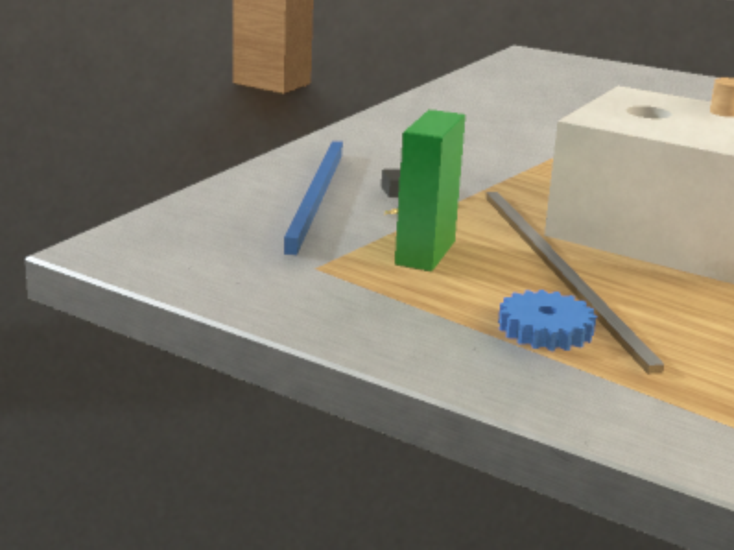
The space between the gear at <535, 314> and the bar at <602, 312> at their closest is 0.3 in.
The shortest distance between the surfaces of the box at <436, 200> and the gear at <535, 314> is 2.4 in.
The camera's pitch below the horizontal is 25°.
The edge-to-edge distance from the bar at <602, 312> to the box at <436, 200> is 1.8 in.
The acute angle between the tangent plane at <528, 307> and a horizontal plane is 1°.
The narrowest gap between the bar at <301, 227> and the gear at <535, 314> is 5.3 in.
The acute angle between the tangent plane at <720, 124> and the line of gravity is 89°.
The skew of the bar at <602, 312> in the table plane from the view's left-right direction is 77°.
